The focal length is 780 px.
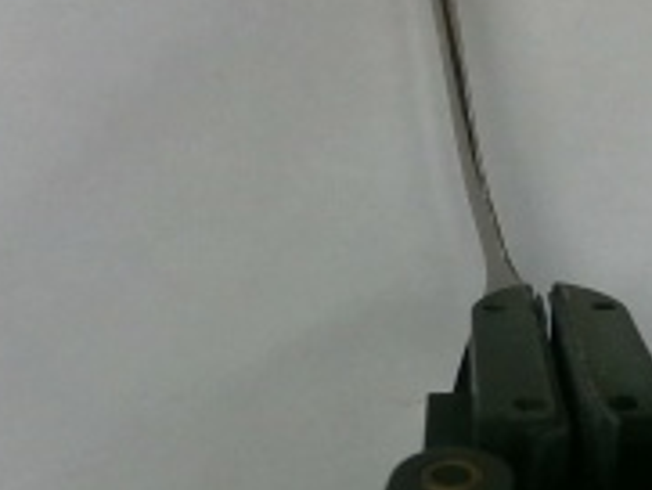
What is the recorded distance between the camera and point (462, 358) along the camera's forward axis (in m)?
0.12

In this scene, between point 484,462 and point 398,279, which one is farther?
point 398,279

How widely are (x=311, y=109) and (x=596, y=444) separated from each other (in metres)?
0.08

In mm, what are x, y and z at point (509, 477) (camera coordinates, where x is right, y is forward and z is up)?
(16, 67, -21)

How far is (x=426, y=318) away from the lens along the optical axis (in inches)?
4.89

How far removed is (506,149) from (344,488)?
0.198ft

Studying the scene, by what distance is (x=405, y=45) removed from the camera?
12.9cm

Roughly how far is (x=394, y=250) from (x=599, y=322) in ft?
0.15

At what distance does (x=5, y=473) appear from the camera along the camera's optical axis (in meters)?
0.14

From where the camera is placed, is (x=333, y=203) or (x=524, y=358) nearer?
(x=524, y=358)

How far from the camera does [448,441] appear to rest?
8.1cm

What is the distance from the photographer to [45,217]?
141mm

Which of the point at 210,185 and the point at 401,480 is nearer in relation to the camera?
the point at 401,480

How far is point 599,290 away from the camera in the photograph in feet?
0.39

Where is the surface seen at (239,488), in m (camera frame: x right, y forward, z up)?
(-0.014, 0.129, -0.039)

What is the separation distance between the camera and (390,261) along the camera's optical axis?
12.6 centimetres

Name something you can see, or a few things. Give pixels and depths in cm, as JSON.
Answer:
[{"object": "slim silver metal utensil", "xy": [452, 63], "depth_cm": 12.7}]
